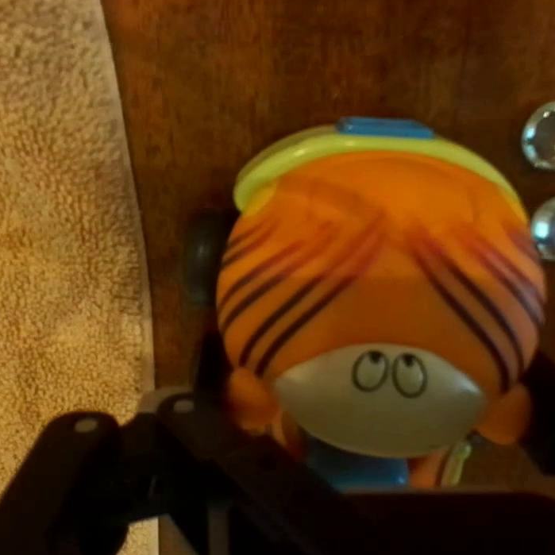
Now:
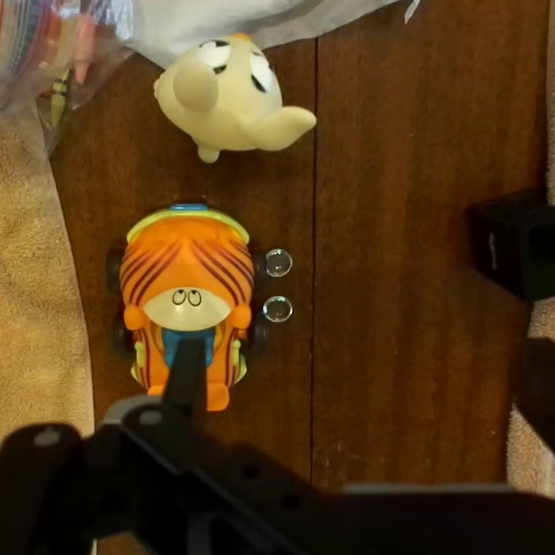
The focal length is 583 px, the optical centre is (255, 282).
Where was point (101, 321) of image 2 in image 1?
[174, 229]
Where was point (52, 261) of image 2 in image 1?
[65, 79]
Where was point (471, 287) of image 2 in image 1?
out of view
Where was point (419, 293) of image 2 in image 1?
out of view
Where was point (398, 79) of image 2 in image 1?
out of view
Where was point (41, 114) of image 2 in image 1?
out of view
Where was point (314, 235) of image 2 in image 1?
out of view
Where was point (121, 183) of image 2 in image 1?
out of view
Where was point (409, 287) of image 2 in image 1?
out of view
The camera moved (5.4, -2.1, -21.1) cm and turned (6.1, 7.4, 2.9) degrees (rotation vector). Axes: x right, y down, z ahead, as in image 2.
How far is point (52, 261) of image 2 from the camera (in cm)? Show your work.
Same point in image 1: (65, 79)
Lens distortion: small
Corrected for the turn = (65, 79) rotated by (-6.1, -7.4, -2.9) degrees = (-24, 150)
Shift in y = 150 − 261 = -111 px
Pixels from centre = 150 − 282 = -132 px
Depth = (focal length × move down − pixels from centre × move ahead) ÷ shift = (583 × (-2.1) − (-132) × (-21.1)) ÷ (-111) = (-1224.3 − 2785.2) ÷ (-111) = -4009.5 ÷ (-111) = 36.1 cm
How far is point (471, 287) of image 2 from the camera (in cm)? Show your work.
Same point in image 1: out of view, so can't triangulate
Depth by eye ≈ 40.2 cm
